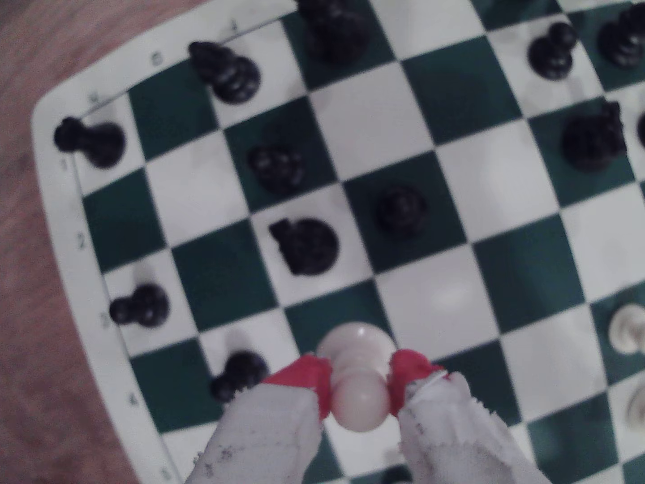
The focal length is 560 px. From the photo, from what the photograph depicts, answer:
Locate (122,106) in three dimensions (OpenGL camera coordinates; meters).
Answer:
(-0.088, 0.060, -0.222)

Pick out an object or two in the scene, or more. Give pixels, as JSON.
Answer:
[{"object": "pawn", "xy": [357, 367]}]

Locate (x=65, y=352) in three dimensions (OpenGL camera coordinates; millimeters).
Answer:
(-122, -52, -230)

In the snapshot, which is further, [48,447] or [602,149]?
[48,447]

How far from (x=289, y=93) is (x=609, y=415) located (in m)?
0.182

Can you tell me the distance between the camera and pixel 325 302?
0.207 meters

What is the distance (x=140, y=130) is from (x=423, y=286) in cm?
13.2

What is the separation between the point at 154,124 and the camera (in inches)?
8.62

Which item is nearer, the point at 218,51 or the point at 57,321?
the point at 218,51

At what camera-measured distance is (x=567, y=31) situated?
0.160m

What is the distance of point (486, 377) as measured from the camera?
19.5 centimetres

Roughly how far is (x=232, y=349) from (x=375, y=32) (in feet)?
0.451

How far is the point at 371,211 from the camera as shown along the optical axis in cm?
20.3

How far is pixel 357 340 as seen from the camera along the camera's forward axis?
4.94 inches

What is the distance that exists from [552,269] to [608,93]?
0.075 metres

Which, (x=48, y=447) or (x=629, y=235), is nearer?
(x=629, y=235)

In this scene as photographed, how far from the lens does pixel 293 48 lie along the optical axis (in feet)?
0.680

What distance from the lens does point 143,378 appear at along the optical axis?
221mm
